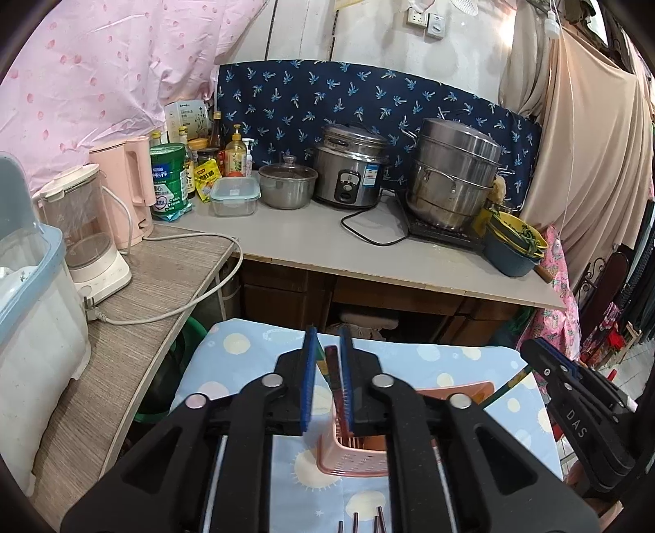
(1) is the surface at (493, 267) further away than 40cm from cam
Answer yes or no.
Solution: yes
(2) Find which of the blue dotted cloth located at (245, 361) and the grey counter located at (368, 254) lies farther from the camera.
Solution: the grey counter
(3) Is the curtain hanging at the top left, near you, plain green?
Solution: No, it's pink with a pattern.
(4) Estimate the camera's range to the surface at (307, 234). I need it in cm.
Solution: 66.6cm
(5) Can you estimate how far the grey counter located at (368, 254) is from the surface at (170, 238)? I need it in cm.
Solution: 49.1cm
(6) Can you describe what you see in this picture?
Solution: A cluttered kitchen corner with pots, appliances and bottles on counters, and a black gripper over a light blue dotted tablecloth holding a pink basket.
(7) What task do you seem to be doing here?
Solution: I seem to be handling chopsticks or similar utensils around a pink basket on the table.
